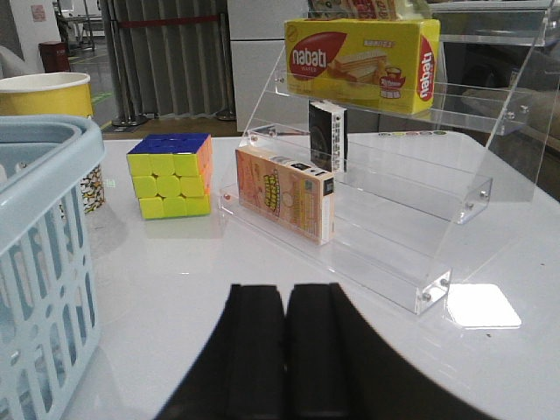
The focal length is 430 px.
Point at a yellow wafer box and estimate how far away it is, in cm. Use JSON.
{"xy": [364, 62], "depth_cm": 47.7}
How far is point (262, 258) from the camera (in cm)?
48.1
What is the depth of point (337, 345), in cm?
9.1
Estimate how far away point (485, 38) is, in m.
0.449
